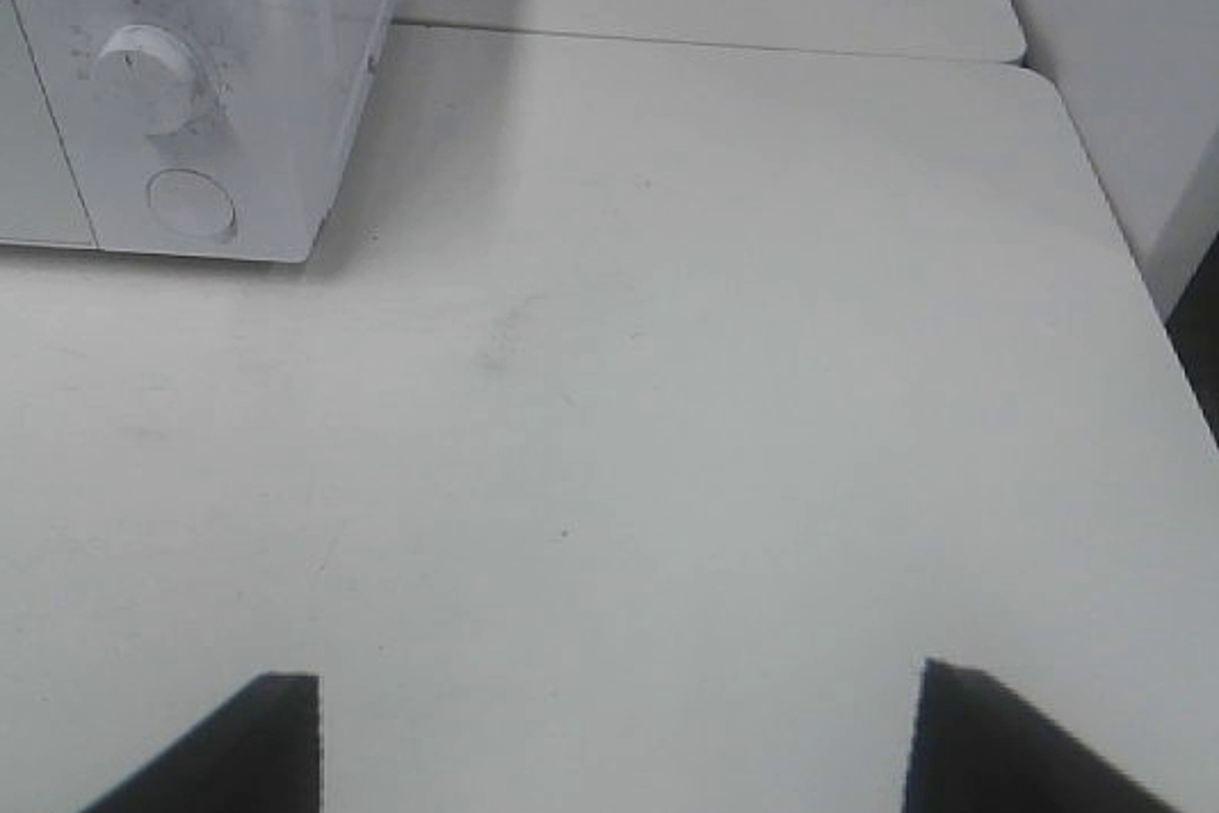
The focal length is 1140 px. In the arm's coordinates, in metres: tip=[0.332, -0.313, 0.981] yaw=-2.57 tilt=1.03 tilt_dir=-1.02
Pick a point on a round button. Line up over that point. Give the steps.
Round button: pixel (192, 204)
Where the gripper would land: below the image
Error right in the image ~ -0.164 m
Error up in the image ~ 0.340 m
Image right, in the arm's axes = (cos(yaw), sin(yaw)) = (cos(-2.57), sin(-2.57)) = (-0.841, -0.541)
Image up, in the arm's axes = (-sin(yaw), cos(yaw)) = (0.541, -0.841)
Move = error right * image right + error up * image up = -0.164 * (-0.841, -0.541) + 0.340 * (0.541, -0.841) = (0.322, -0.197) m
Goal = tip + move = (0.332, -0.313) + (0.322, -0.197) = (0.654, -0.510) m
Distance to move = sqrt(0.322**2 + (-0.197)**2) = 0.377 m
Lined up already (within 0.02 m)? 0.377 >= 0.02, so no
